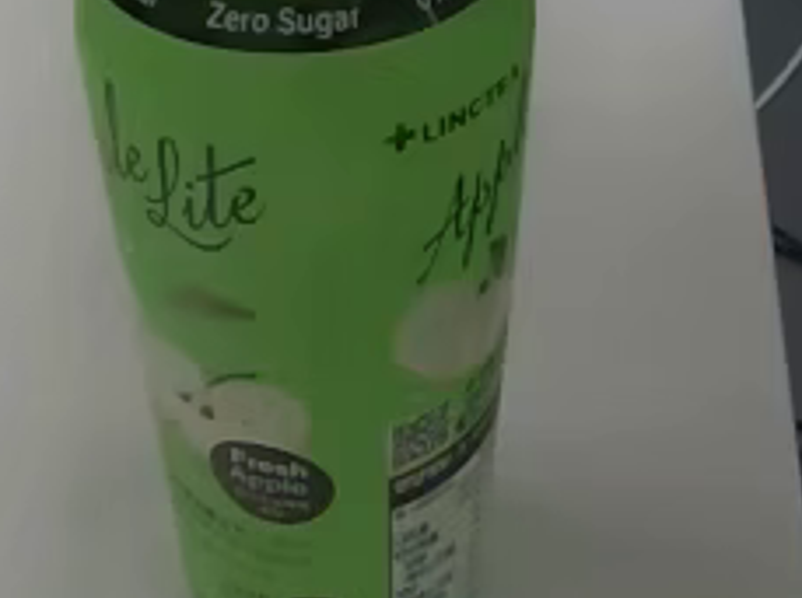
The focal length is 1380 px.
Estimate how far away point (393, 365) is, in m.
0.206
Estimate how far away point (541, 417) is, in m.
0.340
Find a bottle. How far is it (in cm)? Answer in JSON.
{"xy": [302, 57], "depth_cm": 16.5}
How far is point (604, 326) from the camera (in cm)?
35.9
